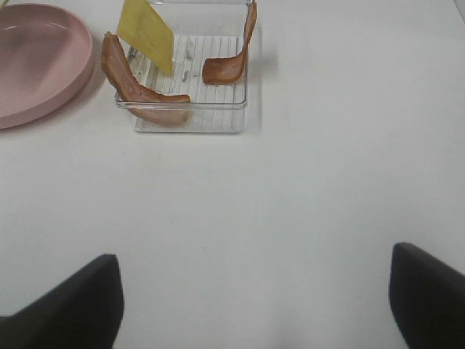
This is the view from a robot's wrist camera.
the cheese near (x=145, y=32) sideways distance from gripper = 4.5 in to the left
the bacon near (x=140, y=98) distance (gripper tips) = 12.7 in
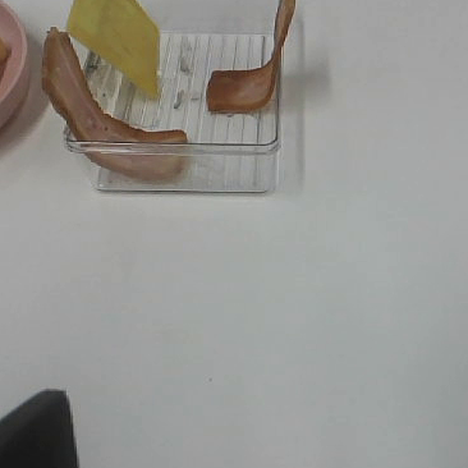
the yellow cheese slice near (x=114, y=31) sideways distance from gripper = 4.4 in to the left
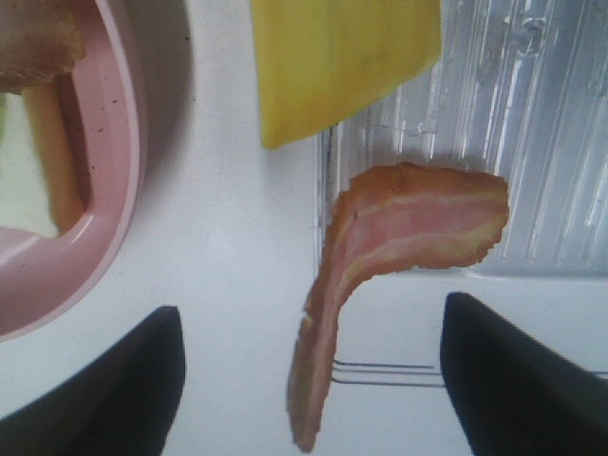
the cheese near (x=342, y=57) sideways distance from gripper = 0.4 in to the right
